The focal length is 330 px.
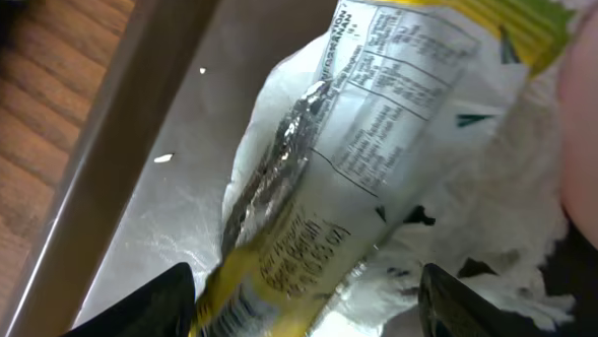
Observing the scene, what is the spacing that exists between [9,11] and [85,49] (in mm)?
28

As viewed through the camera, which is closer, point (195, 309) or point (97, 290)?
point (195, 309)

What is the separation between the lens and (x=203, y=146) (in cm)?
11.0

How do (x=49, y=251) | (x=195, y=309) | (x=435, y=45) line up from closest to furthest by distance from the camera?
(x=435, y=45), (x=195, y=309), (x=49, y=251)

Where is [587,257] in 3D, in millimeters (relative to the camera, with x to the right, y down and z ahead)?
(94, 29, 105)

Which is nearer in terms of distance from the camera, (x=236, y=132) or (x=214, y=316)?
(x=214, y=316)

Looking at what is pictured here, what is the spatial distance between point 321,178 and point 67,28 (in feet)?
0.33

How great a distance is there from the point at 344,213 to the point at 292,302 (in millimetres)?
26

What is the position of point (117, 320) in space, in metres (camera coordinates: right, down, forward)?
(-0.035, 0.029, 0.062)

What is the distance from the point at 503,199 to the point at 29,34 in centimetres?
15.3

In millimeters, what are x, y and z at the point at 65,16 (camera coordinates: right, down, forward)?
(-77, -50, 108)

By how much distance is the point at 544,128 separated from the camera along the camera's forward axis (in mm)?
83

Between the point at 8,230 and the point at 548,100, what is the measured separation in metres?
0.18

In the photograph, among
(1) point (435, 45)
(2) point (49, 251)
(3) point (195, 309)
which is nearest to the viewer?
(1) point (435, 45)

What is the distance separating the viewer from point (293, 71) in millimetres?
94

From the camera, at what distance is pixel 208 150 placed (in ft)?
0.36

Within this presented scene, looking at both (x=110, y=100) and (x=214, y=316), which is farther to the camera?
(x=110, y=100)

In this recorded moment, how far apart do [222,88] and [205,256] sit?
2.25 inches

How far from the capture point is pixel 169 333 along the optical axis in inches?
3.19

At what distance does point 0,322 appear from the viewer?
4.81 inches

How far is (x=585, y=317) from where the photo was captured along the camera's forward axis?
0.11 meters

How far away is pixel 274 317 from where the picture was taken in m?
0.08

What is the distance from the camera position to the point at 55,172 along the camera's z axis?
4.51 inches
